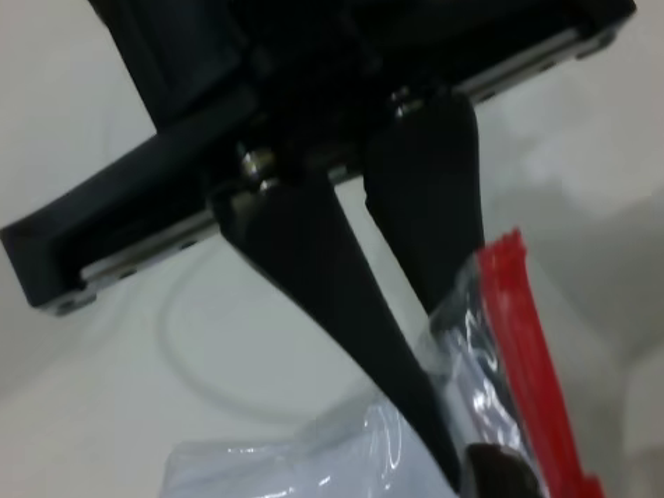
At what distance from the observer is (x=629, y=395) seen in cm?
24.7

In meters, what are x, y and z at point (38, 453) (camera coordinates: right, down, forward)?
(-0.123, 0.086, 0.351)

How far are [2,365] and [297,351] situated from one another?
6.41 inches

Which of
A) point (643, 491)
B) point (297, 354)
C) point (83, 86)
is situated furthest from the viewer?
point (83, 86)

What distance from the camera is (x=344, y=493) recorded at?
10.70 inches

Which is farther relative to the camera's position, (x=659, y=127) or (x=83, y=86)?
(x=83, y=86)

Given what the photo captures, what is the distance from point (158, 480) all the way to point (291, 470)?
0.059 metres

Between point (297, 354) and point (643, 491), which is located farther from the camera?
point (297, 354)

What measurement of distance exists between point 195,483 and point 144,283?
0.344ft

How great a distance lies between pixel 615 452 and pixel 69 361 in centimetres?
23.6

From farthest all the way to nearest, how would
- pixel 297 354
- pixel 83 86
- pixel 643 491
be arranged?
pixel 83 86
pixel 297 354
pixel 643 491

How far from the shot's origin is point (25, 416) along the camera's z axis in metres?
0.367

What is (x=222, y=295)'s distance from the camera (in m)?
0.347

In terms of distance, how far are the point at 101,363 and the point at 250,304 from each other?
7.6 cm

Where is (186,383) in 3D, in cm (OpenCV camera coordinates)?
(-5.7, 5.3, 33.2)

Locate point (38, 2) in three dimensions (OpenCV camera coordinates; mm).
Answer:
(-200, -168, 578)

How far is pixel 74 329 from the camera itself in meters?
0.382

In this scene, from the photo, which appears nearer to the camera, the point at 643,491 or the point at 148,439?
the point at 643,491

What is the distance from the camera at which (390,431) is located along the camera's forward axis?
274mm

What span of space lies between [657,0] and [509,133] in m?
0.070

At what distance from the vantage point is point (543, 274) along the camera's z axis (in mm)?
281

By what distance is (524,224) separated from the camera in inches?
11.66

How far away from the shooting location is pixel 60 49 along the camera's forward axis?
1.729 ft
